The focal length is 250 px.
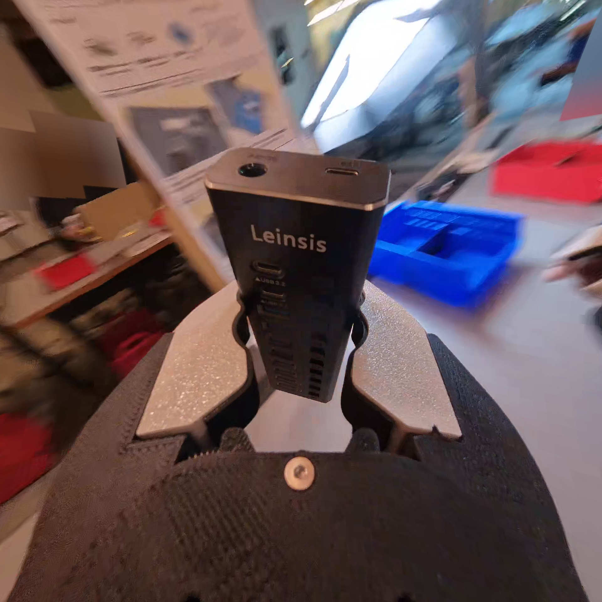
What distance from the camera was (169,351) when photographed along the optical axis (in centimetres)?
8.3

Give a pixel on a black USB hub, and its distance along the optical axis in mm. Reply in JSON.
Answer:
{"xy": [293, 260], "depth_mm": 83}

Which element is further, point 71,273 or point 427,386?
point 71,273

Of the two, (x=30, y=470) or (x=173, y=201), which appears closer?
(x=173, y=201)

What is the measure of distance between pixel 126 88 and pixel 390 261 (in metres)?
0.53

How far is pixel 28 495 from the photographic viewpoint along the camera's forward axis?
4.038 ft

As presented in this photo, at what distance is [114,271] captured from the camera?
129.2cm

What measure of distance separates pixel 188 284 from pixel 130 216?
976 mm

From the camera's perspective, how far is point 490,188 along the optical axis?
35.10 inches

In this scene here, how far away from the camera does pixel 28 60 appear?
13.146 feet

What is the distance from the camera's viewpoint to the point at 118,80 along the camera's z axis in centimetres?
27.8

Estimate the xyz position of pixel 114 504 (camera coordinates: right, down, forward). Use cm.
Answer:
(-3.6, 3.9, 4.8)

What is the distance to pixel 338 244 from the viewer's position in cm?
7.4

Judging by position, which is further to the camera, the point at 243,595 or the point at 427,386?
the point at 427,386

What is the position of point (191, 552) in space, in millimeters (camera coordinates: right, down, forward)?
(-17, 40, 40)

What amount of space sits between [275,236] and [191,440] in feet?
0.19

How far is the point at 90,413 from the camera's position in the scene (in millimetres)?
1539

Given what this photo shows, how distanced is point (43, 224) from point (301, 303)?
2149mm

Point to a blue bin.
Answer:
(446, 254)
